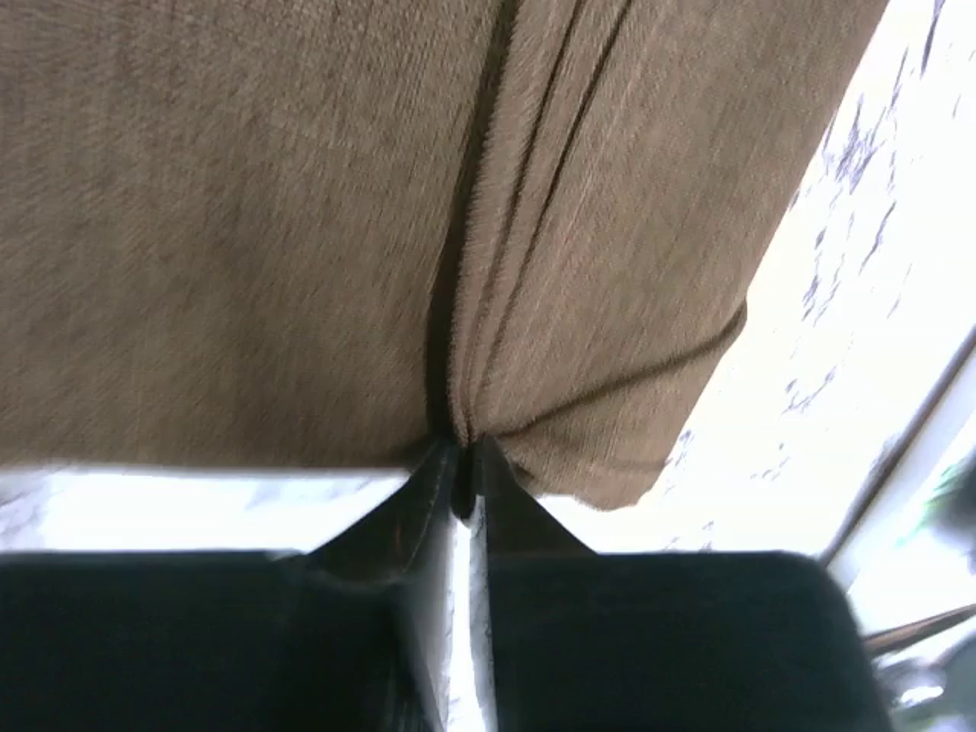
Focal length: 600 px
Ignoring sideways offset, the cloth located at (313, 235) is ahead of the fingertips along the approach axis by 1.4 centimeters.
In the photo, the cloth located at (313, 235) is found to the left of the gripper.
